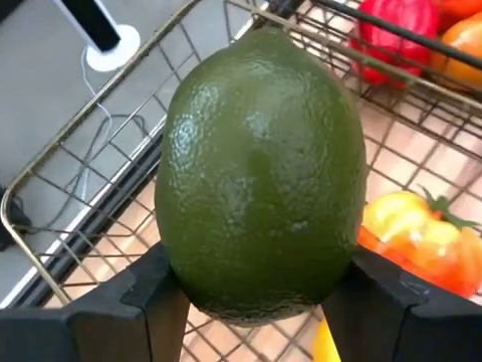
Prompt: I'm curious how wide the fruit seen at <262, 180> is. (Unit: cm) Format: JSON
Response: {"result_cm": 4.8}

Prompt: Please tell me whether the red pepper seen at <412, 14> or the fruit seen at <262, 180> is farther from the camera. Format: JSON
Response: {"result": "red pepper"}

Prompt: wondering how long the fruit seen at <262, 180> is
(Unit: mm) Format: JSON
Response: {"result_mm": 72}

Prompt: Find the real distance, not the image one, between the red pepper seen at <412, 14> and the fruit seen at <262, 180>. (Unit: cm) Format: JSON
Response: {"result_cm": 27.2}

